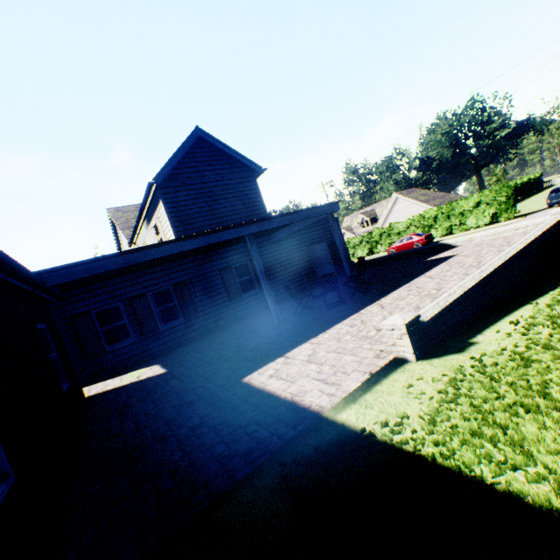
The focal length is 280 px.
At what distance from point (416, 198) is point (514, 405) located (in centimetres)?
4589

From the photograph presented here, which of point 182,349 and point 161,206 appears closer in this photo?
point 182,349

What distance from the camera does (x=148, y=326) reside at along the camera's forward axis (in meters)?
11.5

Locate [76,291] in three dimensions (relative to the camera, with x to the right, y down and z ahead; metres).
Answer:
(-7.56, 0.44, 10.40)

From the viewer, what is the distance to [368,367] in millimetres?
4246

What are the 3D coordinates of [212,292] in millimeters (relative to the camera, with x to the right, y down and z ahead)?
(-3175, 594, 13109)

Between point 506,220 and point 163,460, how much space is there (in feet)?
113

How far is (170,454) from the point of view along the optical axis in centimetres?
377

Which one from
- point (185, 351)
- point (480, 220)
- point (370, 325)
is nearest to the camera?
point (370, 325)

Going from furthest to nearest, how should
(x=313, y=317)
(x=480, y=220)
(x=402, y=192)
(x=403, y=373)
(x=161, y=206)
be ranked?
(x=402, y=192) → (x=480, y=220) → (x=161, y=206) → (x=313, y=317) → (x=403, y=373)

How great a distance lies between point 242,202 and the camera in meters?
14.6

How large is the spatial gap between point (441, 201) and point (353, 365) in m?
46.1

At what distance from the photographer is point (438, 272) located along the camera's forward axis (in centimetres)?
884

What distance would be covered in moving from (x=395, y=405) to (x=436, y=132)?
9475 centimetres

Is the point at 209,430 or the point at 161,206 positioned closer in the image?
the point at 209,430

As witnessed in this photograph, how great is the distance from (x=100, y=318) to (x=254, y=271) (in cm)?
693

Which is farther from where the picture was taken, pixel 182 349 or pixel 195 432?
pixel 182 349

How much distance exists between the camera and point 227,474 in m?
2.99

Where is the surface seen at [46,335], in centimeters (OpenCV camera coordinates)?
(-561, 134, 674)

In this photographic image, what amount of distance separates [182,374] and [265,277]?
3.79m

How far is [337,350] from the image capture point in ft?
17.6

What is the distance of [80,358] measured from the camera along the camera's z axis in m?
10.2

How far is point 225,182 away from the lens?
14203 millimetres
